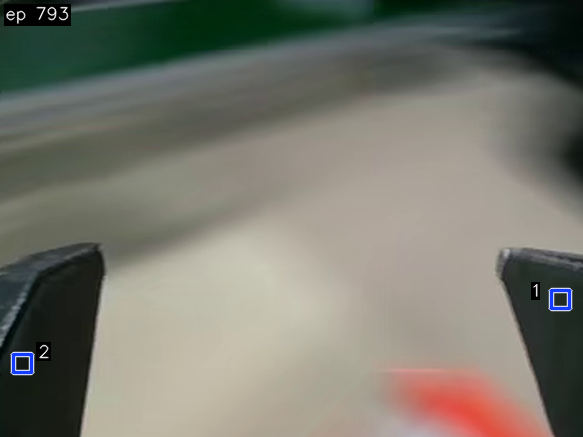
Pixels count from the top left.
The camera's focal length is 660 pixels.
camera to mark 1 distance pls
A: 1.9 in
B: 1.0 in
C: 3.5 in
C
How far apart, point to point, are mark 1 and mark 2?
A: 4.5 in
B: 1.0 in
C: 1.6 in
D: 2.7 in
D
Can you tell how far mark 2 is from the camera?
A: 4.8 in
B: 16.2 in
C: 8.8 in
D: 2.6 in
D
